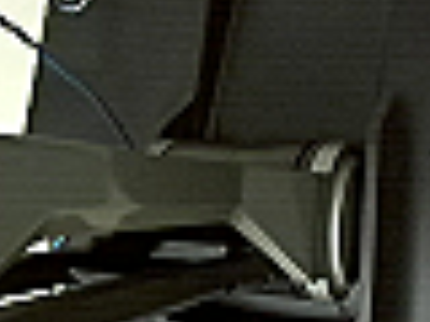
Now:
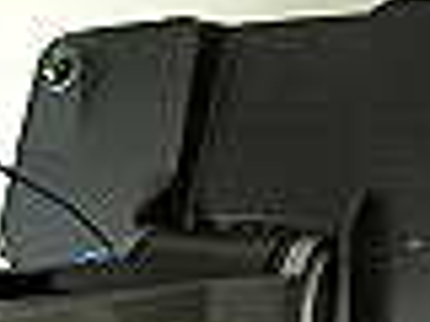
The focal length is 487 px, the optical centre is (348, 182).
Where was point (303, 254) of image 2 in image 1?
[330, 157]
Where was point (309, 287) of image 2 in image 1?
[336, 190]
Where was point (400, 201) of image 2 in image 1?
[427, 109]
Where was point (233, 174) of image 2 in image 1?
[255, 91]
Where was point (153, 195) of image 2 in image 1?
[174, 112]
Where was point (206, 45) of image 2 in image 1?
out of view
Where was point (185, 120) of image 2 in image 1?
[205, 36]
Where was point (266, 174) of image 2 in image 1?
[288, 90]
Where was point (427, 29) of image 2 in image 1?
out of view
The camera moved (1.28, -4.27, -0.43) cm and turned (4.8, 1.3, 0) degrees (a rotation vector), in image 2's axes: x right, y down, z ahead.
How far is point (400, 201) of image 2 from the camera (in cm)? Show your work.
Match in image 1: (427, 109)
Lens distortion: small
Without the rotation = (427, 109) rotated by (-4.8, -1.3, 0) degrees = (415, 150)
Shift in y = 150 − 201 = -51 px
Pixels from centre = 150 − 182 = -32 px
Depth = (focal length × move down − pixels from centre × move ahead) ÷ shift = (487 × (-4.27) − (-32) × (-0.43)) ÷ (-51) = (-2079.49 − 13.76) ÷ (-51) = -2093.25 ÷ (-51) = 41.0 cm
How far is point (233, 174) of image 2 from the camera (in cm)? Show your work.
Match in image 1: (255, 91)
Lens distortion: small
Without the rotation = (255, 91) rotated by (-4.8, -1.3, 0) degrees = (245, 132)
Shift in y = 132 − 174 = -42 px
Pixels from centre = 132 − 182 = -50 px
Depth = (focal length × move down − pixels from centre × move ahead) ÷ shift = (487 × (-4.27) − (-50) × (-0.43)) ÷ (-42) = (-2079.49 − 21.5) ÷ (-42) = -2100.99 ÷ (-42) = 50.0 cm
